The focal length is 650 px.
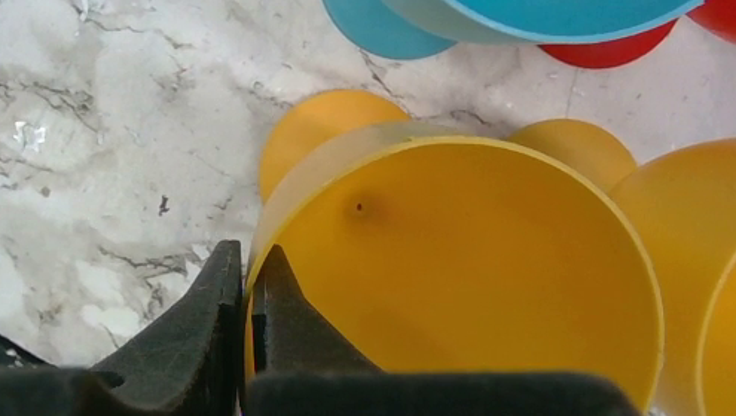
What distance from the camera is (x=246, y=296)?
0.11 meters

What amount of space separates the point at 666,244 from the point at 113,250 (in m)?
0.22

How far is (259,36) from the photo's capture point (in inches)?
10.70

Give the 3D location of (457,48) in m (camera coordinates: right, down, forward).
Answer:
(0.038, -0.069, 0.284)

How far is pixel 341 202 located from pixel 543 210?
0.218 feet

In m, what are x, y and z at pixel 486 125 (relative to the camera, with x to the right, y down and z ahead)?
(0.051, -0.037, 0.292)

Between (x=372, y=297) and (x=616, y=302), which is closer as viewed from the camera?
(x=616, y=302)

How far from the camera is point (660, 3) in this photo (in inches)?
5.02

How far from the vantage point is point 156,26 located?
265 millimetres

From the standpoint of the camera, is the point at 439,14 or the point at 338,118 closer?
the point at 439,14

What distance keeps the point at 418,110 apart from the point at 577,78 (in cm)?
7.1

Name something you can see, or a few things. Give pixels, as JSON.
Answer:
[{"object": "yellow wine glass", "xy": [463, 262]}]

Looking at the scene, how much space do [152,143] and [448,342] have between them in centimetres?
16.4

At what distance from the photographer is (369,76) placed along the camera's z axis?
28.1 cm

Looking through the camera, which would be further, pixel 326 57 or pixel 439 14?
pixel 326 57

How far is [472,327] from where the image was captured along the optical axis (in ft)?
0.57

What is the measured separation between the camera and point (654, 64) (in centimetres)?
29.7

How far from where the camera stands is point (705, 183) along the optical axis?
0.531 feet
